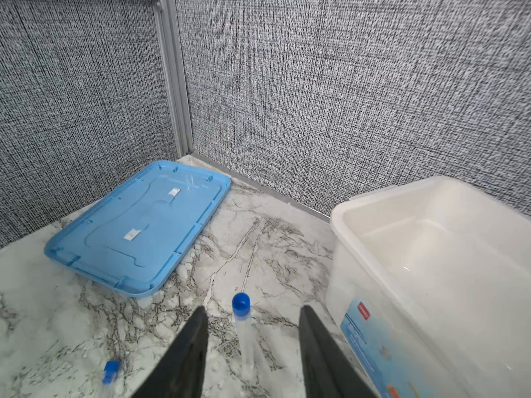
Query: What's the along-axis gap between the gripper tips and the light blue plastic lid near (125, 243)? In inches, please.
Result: 10.9
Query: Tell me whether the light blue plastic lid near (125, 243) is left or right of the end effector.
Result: left
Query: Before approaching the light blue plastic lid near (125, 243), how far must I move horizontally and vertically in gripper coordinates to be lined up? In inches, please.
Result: left by 9.5 / down by 7.4
